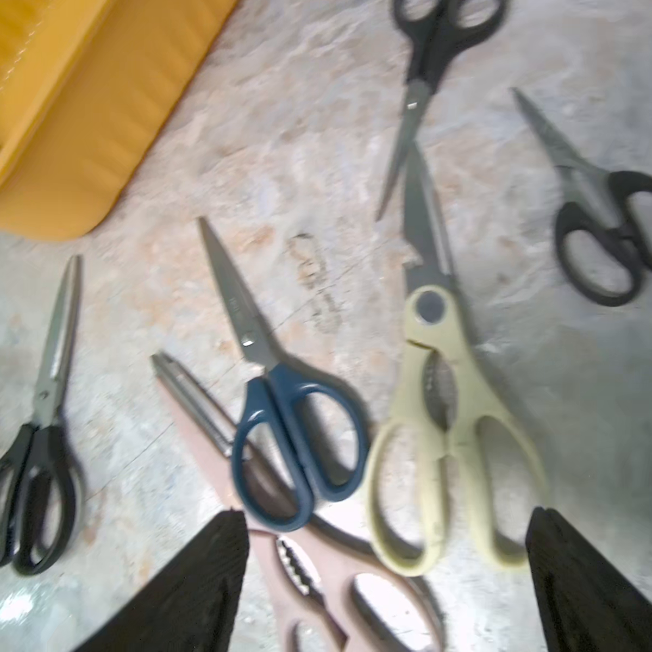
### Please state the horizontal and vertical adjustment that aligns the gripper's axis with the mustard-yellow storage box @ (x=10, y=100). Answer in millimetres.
256 mm left / 102 mm up.

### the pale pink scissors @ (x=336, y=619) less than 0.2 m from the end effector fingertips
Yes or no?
Yes.

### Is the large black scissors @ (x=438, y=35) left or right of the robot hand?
Right.

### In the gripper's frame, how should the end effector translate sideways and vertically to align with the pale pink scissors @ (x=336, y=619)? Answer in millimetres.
20 mm left / 101 mm down.

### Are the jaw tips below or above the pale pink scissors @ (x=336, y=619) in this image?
Above.

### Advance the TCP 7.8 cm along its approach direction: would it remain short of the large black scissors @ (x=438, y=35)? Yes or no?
Yes.

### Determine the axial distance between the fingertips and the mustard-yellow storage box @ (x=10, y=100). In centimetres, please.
22.4 cm.

